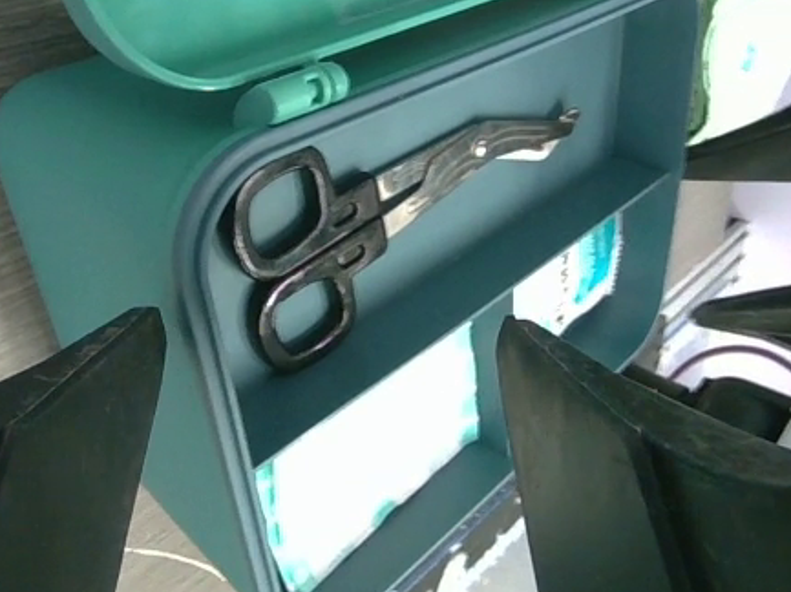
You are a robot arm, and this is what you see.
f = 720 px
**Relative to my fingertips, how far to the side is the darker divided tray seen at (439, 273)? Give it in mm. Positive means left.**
-34

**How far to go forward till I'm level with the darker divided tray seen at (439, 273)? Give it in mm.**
55

